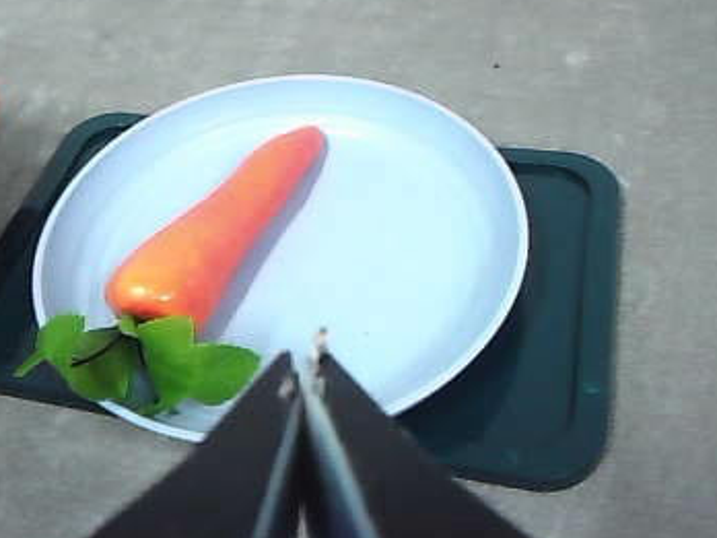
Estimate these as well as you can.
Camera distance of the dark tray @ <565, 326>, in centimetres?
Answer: About 37.0 cm.
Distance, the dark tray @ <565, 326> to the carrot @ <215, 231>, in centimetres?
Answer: About 14.2 cm.
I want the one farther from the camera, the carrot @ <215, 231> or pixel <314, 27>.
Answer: Pixel <314, 27>.
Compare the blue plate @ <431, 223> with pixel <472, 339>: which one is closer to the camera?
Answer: Pixel <472, 339>.
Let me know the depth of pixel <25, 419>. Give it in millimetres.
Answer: About 365 mm.
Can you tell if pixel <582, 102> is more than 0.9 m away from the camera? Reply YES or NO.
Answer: NO.
